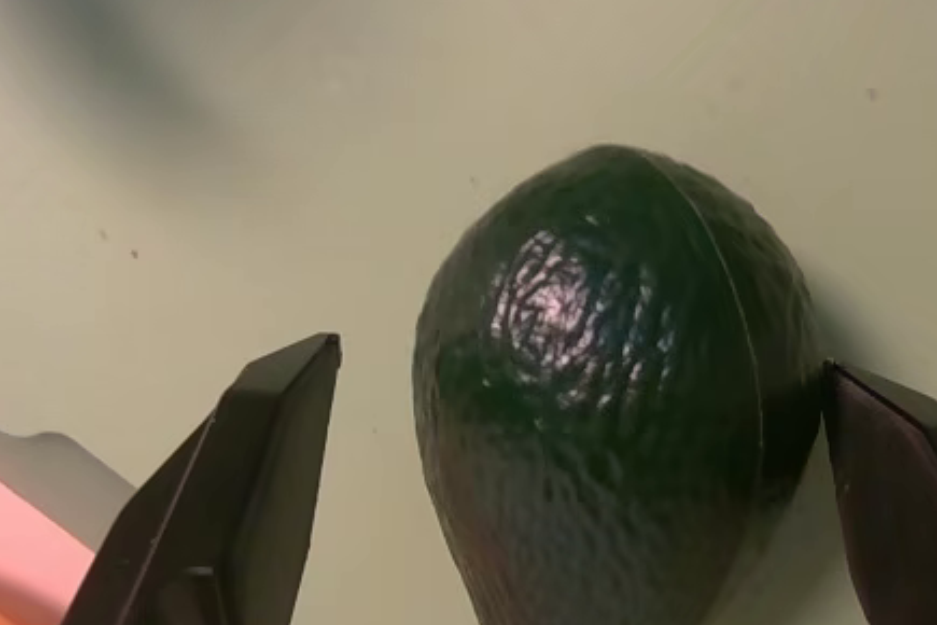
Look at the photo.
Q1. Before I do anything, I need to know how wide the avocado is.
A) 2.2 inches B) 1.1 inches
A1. A

